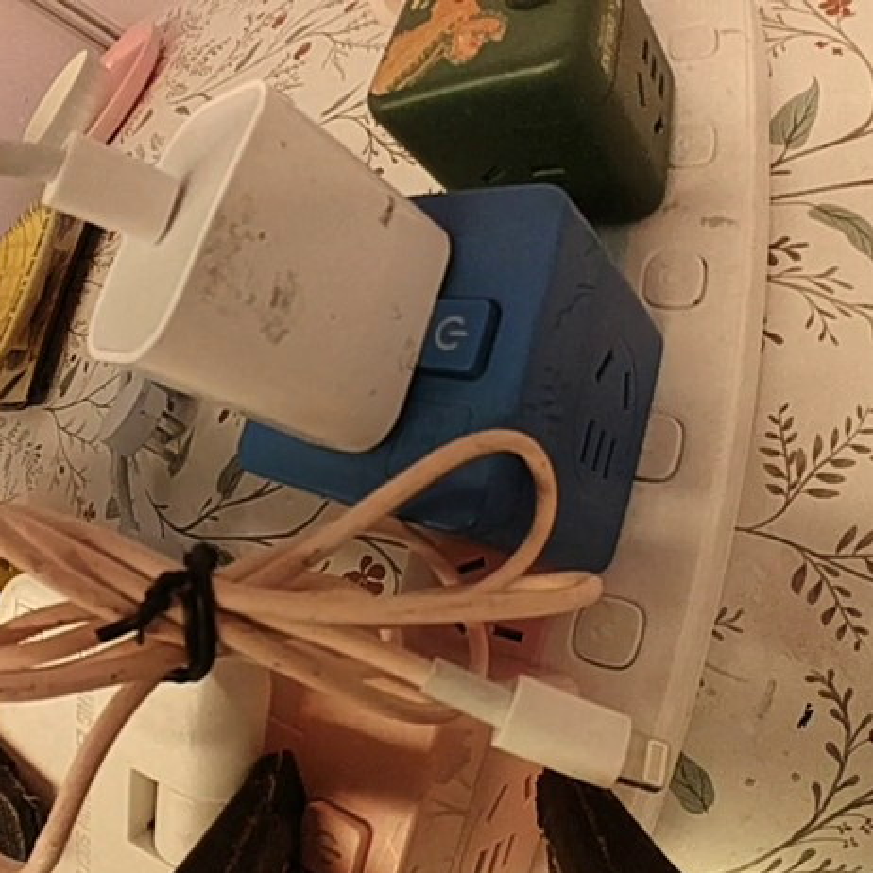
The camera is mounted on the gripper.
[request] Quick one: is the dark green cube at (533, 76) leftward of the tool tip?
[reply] No
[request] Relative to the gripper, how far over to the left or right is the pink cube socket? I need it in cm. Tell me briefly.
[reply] 0.1 centimetres right or so.
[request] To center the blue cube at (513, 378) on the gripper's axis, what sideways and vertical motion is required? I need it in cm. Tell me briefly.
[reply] 1.4 centimetres right and 5.7 centimetres up, roughly.
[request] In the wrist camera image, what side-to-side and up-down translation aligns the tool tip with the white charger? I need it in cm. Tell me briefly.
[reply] That's 1.8 centimetres left and 7.5 centimetres up.
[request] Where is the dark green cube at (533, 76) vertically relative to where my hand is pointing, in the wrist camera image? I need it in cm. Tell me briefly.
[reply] Should be 10.6 centimetres up.
